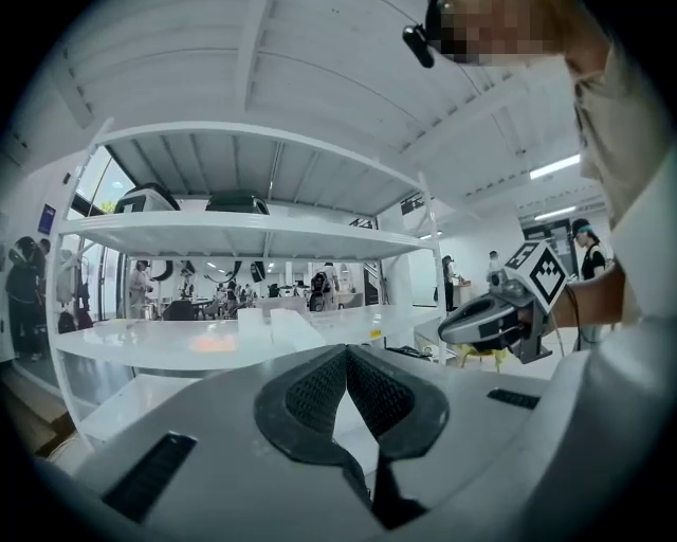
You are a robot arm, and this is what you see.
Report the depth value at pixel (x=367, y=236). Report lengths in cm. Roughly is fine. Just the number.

69

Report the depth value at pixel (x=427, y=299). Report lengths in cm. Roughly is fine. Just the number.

491

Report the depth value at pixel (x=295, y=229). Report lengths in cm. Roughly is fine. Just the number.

53

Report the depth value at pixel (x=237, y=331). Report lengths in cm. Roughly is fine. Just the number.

62

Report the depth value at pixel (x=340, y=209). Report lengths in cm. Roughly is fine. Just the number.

135

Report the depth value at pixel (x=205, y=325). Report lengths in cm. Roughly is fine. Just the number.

68

